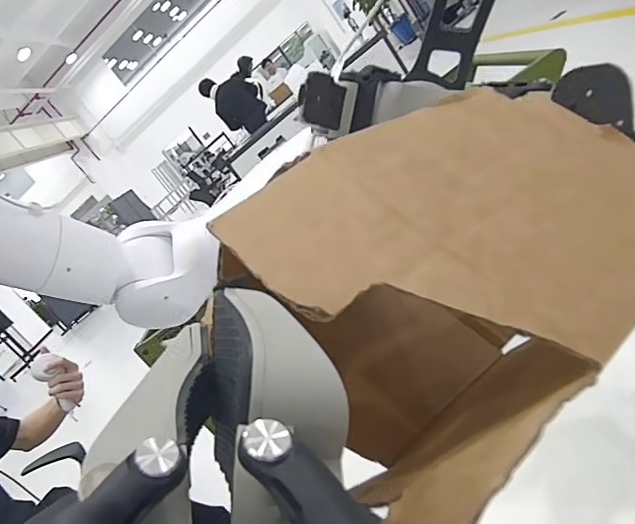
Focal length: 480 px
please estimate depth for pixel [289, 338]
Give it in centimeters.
Roughly 9.8 centimeters from the viewpoint.

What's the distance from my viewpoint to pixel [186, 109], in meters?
Looks like 6.152 meters.

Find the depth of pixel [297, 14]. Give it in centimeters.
I'd say 648.9 centimeters.

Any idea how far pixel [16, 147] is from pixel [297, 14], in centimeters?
It comes to 389.6 centimeters.

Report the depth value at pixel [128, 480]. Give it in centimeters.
It's roughly 7.0 centimeters from the lens.

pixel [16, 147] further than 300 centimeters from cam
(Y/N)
Y

